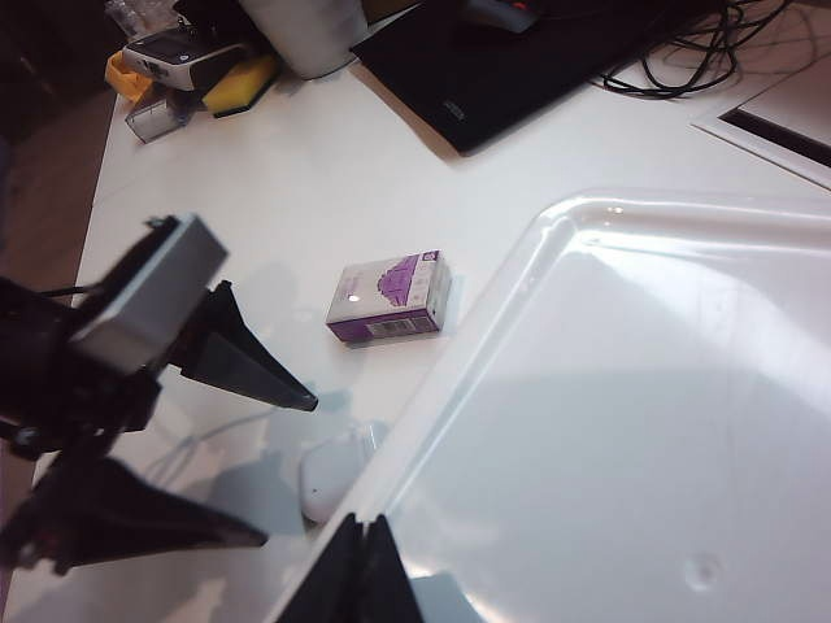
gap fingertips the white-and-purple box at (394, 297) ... 11 inches
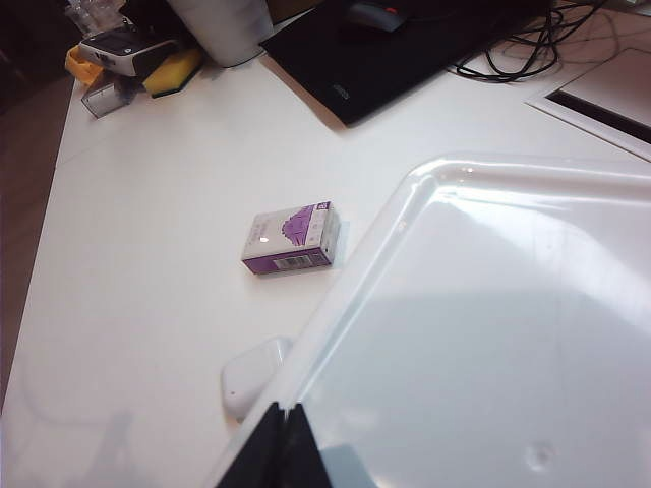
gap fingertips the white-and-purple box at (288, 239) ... 11 inches
